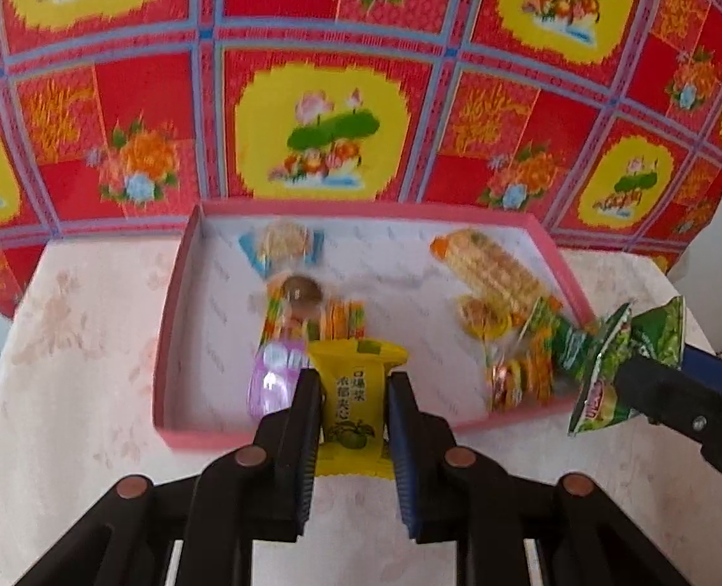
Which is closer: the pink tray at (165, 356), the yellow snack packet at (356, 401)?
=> The yellow snack packet is in front.
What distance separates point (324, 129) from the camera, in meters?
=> About 0.239 m.
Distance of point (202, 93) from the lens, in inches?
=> About 8.0 in from the camera.
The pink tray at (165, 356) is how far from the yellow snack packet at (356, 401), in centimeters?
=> It comes to 12.7 cm.
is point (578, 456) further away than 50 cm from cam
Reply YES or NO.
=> NO
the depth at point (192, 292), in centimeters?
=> That's 24.3 cm.
